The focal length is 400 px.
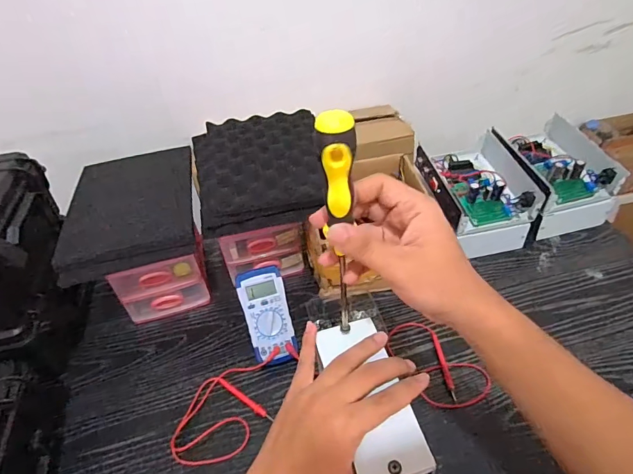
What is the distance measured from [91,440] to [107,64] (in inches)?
45.14

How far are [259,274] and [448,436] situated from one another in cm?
33.2

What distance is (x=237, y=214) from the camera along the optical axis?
0.557 m

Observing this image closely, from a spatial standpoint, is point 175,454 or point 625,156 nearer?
point 175,454

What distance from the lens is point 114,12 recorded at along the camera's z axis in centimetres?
123.3

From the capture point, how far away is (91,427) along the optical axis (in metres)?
0.551

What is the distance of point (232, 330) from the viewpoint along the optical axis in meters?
0.662

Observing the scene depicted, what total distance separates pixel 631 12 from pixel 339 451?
1.674 m

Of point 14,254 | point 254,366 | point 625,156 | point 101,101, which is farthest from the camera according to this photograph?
point 625,156

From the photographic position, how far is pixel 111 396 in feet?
1.924

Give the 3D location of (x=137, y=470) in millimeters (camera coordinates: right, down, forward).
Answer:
(-226, 295, 509)

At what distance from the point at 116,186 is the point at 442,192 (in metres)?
0.554

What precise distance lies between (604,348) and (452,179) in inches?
13.92

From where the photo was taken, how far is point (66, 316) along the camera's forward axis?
0.652 metres

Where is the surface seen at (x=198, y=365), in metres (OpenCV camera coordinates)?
(-0.180, 0.197, 0.618)

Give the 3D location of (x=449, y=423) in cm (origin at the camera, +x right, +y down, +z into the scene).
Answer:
(17.2, 24.1, 52.0)

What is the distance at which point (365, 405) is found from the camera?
1.063ft

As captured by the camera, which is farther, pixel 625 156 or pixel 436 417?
pixel 625 156

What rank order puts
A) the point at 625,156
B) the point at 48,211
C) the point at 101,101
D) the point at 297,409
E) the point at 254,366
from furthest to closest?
the point at 625,156
the point at 101,101
the point at 48,211
the point at 254,366
the point at 297,409

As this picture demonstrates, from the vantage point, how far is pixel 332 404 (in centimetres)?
32.4

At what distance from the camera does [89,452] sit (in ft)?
1.720

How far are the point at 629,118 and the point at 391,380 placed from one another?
5.407 ft

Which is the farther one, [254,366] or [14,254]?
[254,366]
